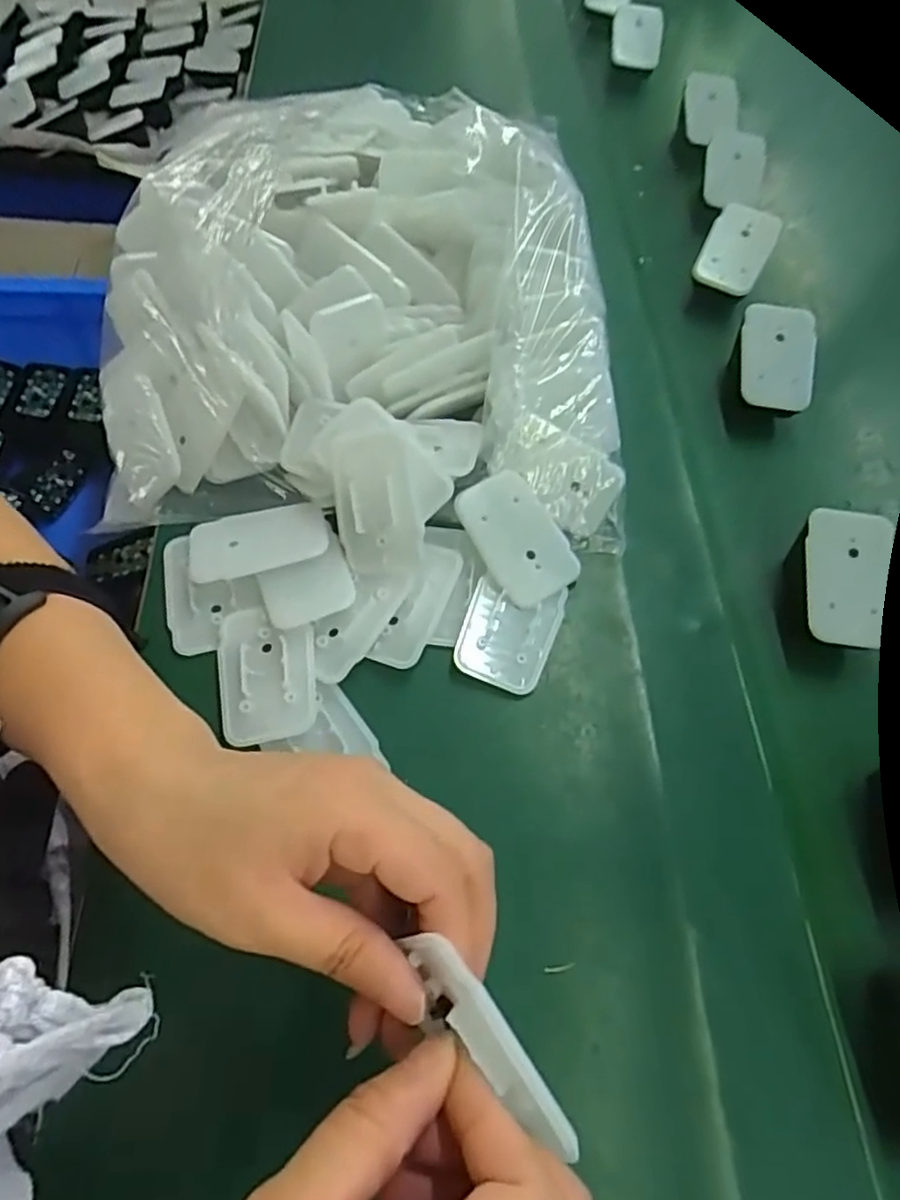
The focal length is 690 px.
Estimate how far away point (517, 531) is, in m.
0.351
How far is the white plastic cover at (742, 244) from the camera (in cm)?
46.2
